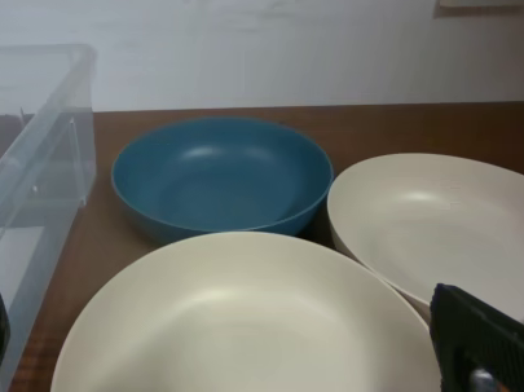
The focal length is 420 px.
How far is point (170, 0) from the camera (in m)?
0.545
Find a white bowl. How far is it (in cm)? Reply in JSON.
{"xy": [245, 312], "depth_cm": 28.8}
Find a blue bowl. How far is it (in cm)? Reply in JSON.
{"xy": [219, 174], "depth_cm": 45.9}
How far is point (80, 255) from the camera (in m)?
0.353
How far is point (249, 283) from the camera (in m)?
0.296
